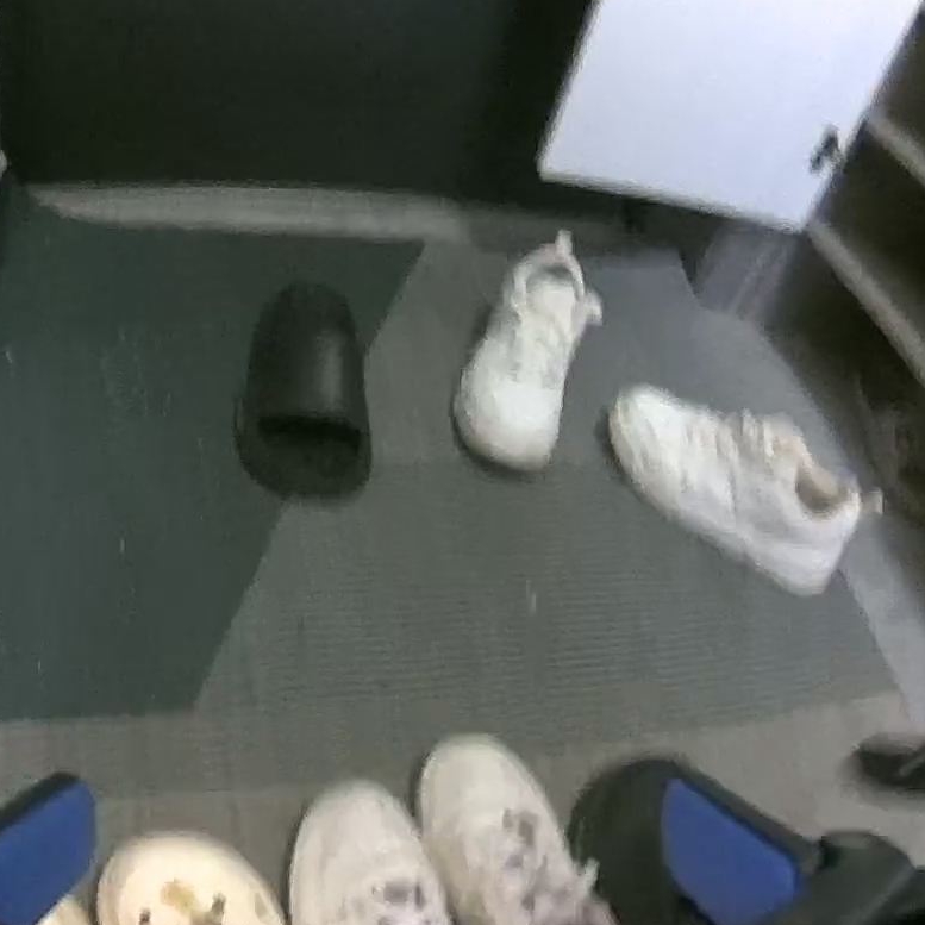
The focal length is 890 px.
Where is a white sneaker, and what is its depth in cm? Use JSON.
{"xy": [508, 402], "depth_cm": 83.3}
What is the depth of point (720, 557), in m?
0.855
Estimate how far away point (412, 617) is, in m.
0.739
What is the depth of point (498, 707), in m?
0.707
